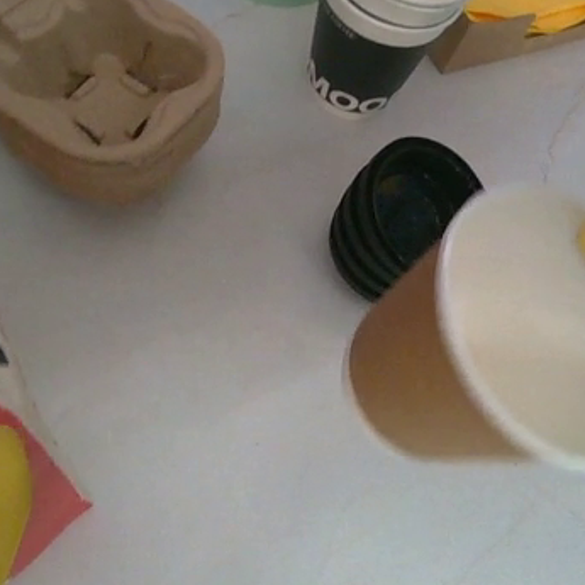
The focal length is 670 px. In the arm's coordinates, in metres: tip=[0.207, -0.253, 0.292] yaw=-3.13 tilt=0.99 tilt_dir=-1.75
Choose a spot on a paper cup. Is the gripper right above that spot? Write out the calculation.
Paper cup: at (504, 351)
Where the gripper would land: (203, 552)
Offset right in the picture ≈ 0.070 m
Offset up in the picture ≈ 0.046 m
Picture right, in the arm's axes = (cos(yaw), sin(yaw)) = (cos(-3.13), sin(-3.13)) = (-1.000, -0.012)
Picture up, in the arm's axes = (-sin(yaw), cos(yaw)) = (0.012, -1.000)
Move = offset right × picture right + offset up × picture up = 0.070 × (-1.000, -0.012) + 0.046 × (0.012, -1.000) = (-0.069, -0.047) m
Target = tip + move = (0.207, -0.253) + (-0.069, -0.047) = (0.138, -0.300) m
Length of the move = √((-0.069)² + (-0.047)²) = 0.083 m
Lined up (within 0.02 m)? 0.083 ≥ 0.02, so no
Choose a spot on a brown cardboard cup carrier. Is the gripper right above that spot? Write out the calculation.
Brown cardboard cup carrier: at (97, 77)
Where the gripper would land: (203, 552)
Offset right in the picture ≈ -0.088 m
Offset up in the picture ≈ 0.237 m
Picture right, in the arm's axes = (cos(yaw), sin(yaw)) = (cos(-3.13), sin(-3.13)) = (-1.000, -0.012)
Picture up, in the arm's axes = (-sin(yaw), cos(yaw)) = (0.012, -1.000)
Move = offset right × picture right + offset up × picture up = -0.088 × (-1.000, -0.012) + 0.237 × (0.012, -1.000) = (0.091, -0.236) m
Target = tip + move = (0.207, -0.253) + (0.091, -0.236) = (0.298, -0.489) m
Length of the move = √(0.091² + (-0.236)²) = 0.253 m
Lined up (within 0.02 m)? 0.253 ≥ 0.02, so no
